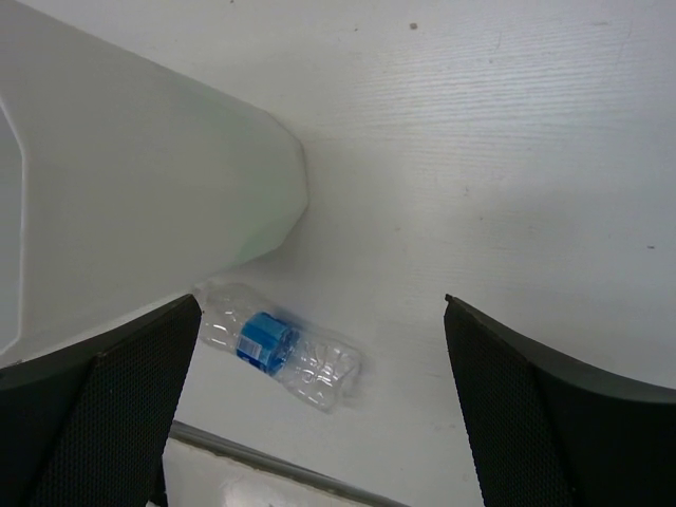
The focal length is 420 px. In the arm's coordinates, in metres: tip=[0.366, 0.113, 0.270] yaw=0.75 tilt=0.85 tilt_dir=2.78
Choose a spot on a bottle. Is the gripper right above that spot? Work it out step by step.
Bottle: pixel (318, 367)
Spot straight below the gripper: (456, 242)
Gap right in the image ≈ -0.141 m
Gap up in the image ≈ -0.146 m
Image right, in the arm's axes = (cos(yaw), sin(yaw)) = (cos(0.75), sin(0.75)) = (0.732, 0.682)
Image up, in the arm's axes = (-sin(yaw), cos(yaw)) = (-0.682, 0.732)
Move = gap right × image right + gap up × image up = -0.141 × (0.732, 0.682) + (-0.146) × (-0.682, 0.732) = (-0.004, -0.203) m
Target = tip + move = (0.366, 0.113) + (-0.004, -0.203) = (0.362, -0.090) m
Length of the move = √((-0.004)² + (-0.203)²) = 0.203 m
Lined up (within 0.02 m)? 0.203 ≥ 0.02, so no
